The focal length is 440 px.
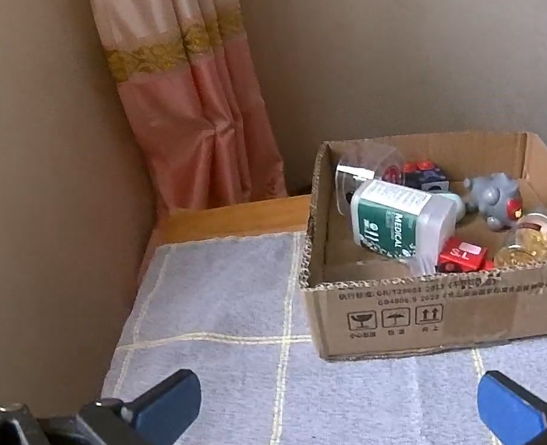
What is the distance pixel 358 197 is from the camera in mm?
371

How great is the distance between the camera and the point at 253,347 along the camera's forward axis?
0.36m

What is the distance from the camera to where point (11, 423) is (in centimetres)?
7.9

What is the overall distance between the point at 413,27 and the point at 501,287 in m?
0.77

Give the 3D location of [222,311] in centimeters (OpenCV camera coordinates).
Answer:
(-4.8, 8.0, 40.0)

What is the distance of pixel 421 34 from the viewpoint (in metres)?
0.87

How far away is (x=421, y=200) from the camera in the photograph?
1.143ft

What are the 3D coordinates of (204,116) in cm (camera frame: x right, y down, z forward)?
(-11.9, -18.0, 73.5)

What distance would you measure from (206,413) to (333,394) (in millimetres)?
99

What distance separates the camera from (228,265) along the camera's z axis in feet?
1.50

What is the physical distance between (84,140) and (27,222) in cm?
17.6

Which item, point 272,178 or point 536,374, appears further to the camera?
point 272,178

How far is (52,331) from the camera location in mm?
560

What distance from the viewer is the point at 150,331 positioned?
0.40 m

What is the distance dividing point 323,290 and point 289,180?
85.6 centimetres

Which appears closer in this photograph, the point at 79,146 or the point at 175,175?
the point at 79,146

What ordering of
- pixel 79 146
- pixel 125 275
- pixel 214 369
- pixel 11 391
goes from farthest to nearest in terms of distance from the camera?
pixel 125 275
pixel 79 146
pixel 11 391
pixel 214 369

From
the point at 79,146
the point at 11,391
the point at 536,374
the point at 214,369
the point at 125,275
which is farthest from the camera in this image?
the point at 125,275

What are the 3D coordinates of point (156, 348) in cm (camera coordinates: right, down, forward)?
(-10.8, 11.1, 38.0)

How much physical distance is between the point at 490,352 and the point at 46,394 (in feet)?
1.81

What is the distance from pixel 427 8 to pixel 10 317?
0.94 metres

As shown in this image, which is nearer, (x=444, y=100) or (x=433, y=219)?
(x=433, y=219)

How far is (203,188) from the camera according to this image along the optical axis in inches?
30.29
